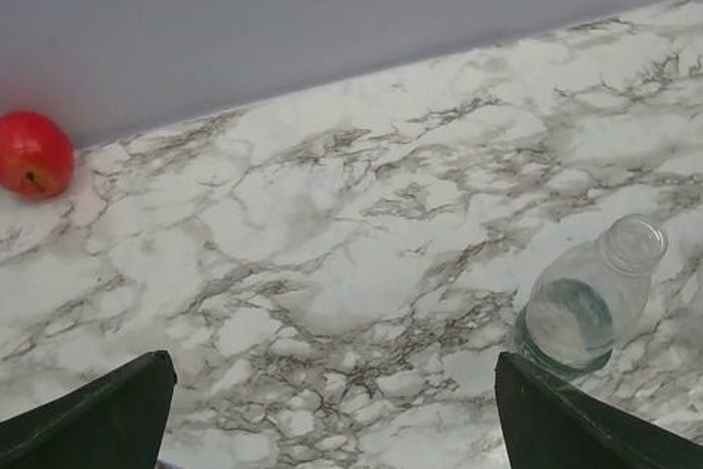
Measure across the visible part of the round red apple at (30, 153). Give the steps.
Real span: about 7.5 cm
Endpoints: (12, 190), (47, 119)
Span in the image = sqrt((47 - 12)^2 + (190 - 119)^2) = 79 px
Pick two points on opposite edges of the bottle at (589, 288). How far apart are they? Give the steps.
Real span: about 5.9 cm
Endpoints: (553, 262), (635, 321)
Span in the image = sqrt((635 - 553)^2 + (321 - 262)^2) = 101 px
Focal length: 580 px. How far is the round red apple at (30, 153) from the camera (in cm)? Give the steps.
Distance = focal length * real span / span in the image = 580 * 7.5 / 79 = 55.1 cm
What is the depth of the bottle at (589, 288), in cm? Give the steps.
Distance = focal length * real span / span in the image = 580 * 5.9 / 101 = 33.9 cm
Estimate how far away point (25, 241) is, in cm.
56.9
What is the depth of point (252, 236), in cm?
56.2
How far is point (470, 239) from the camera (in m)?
0.553
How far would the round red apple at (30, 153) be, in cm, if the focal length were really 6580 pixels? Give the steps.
Distance = focal length * real span / span in the image = 6580 * 7.5 / 79 = 624.7 cm
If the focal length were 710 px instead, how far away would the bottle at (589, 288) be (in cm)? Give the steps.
Distance = focal length * real span / span in the image = 710 * 5.9 / 101 = 41.5 cm
